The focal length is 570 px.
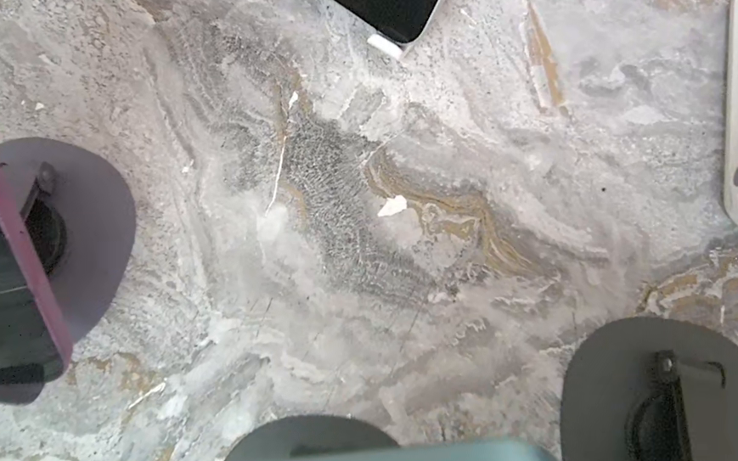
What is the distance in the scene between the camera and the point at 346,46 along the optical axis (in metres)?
0.253

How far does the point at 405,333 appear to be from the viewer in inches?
9.01

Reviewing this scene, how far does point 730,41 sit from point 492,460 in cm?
25.1

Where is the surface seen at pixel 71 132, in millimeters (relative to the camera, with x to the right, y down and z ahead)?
(-129, -40, 236)

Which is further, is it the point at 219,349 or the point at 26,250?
the point at 219,349

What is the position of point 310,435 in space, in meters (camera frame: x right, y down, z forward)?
(-0.023, 0.070, 0.218)

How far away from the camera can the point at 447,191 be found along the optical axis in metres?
0.242

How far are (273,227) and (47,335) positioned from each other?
92 mm

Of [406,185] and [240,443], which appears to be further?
[406,185]

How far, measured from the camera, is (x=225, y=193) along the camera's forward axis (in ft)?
0.770

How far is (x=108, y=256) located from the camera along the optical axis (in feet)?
0.742

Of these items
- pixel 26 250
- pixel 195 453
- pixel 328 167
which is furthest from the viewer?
pixel 328 167

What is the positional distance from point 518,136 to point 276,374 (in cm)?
13.7

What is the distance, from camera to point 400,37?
0.239 meters

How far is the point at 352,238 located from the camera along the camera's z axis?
0.235 m

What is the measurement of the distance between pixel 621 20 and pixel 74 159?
252 mm

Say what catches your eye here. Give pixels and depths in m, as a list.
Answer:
- marble table (260, 199): 0.235 m
- empty dark stand (676, 446): 0.223 m

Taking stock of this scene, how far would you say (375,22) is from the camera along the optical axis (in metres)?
0.239
